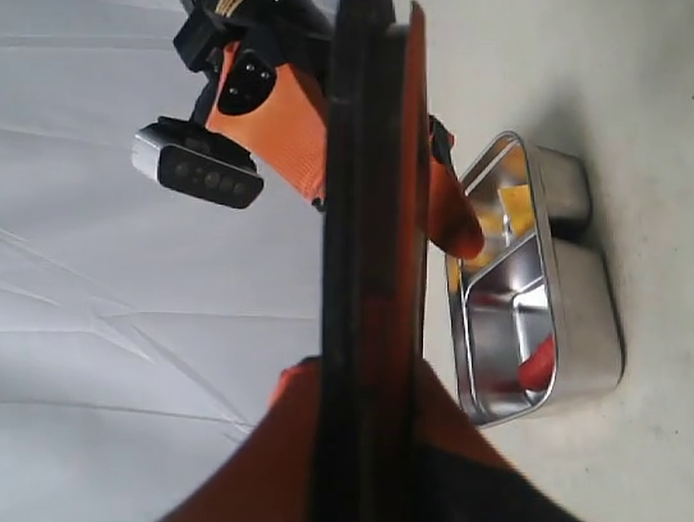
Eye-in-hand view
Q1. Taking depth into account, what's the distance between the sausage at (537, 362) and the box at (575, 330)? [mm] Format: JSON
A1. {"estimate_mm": 86}

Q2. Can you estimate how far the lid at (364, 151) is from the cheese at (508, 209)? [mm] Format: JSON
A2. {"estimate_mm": 461}

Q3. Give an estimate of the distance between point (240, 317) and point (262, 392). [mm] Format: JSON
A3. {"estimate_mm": 105}

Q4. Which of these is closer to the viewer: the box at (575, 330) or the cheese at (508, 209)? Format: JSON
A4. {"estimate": "box"}

